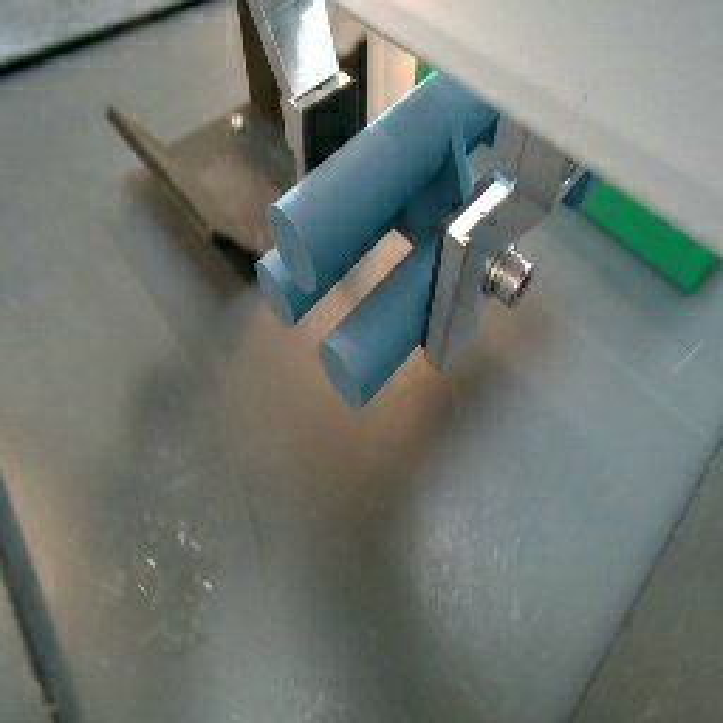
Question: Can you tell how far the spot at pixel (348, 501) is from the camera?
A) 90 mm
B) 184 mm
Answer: B) 184 mm

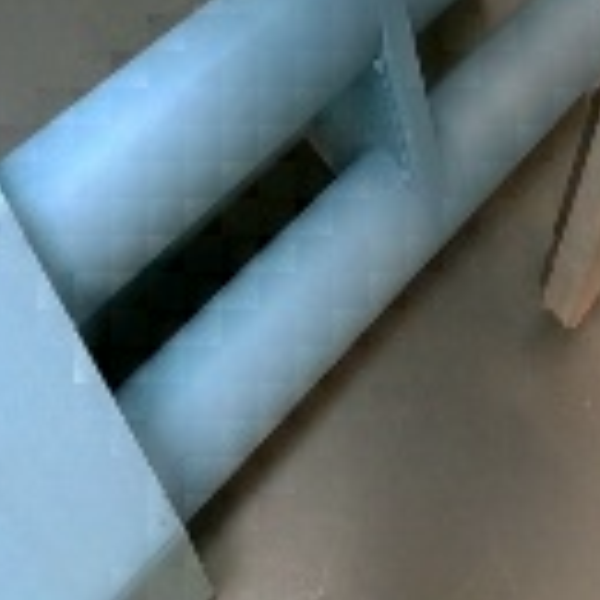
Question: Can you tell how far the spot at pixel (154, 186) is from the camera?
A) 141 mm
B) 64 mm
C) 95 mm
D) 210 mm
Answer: C) 95 mm

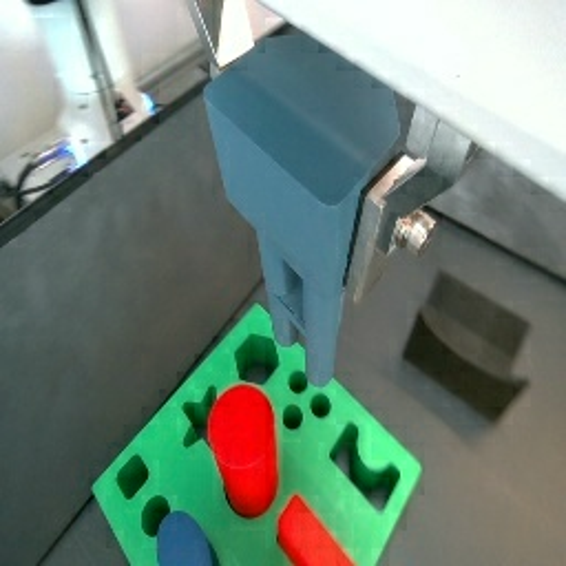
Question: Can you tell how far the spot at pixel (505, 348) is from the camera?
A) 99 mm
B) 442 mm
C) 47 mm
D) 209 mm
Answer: B) 442 mm

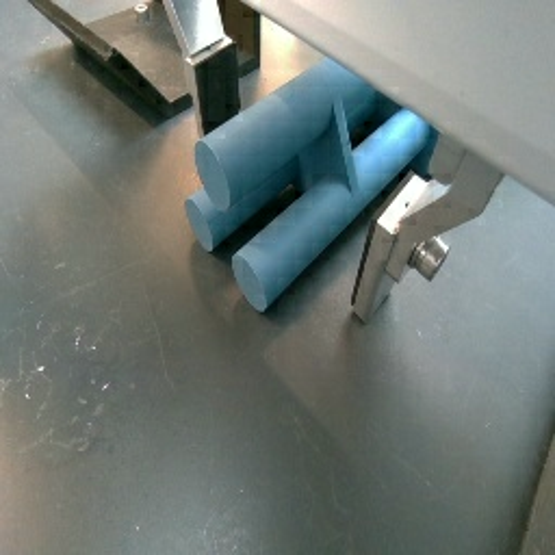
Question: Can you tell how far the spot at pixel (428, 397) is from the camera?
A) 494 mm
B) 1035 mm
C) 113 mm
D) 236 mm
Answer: C) 113 mm

